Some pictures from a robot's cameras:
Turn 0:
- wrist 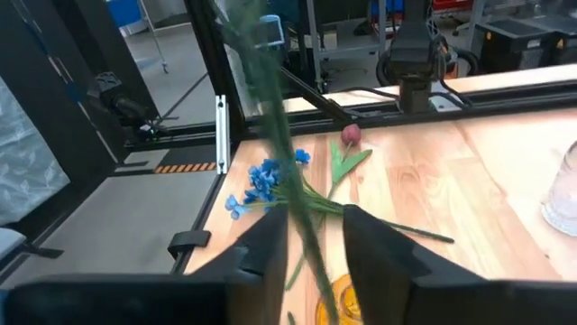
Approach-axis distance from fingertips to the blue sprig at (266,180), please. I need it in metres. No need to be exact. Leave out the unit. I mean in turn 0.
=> 0.29
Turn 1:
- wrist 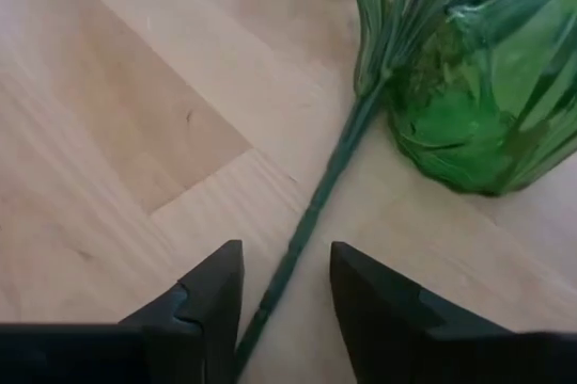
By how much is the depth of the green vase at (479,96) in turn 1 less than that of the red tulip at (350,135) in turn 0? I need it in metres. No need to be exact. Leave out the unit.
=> 0.41
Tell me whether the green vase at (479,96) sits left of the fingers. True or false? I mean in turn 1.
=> false
